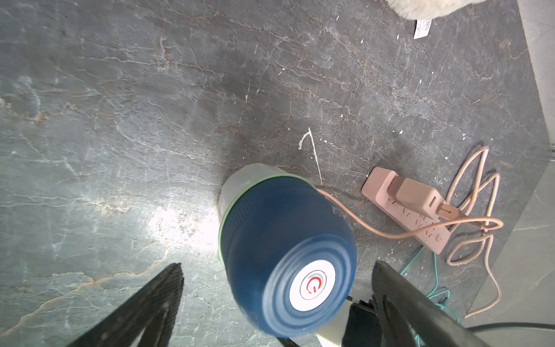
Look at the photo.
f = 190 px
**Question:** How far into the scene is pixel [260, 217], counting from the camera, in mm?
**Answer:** 107 mm

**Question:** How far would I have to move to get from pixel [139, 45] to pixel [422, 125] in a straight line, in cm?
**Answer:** 35.6 cm

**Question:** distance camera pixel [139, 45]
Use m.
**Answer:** 0.144 m

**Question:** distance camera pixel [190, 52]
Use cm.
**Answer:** 15.8 cm

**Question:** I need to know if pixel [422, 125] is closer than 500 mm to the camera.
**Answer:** Yes

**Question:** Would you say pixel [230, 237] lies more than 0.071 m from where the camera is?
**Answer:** Yes

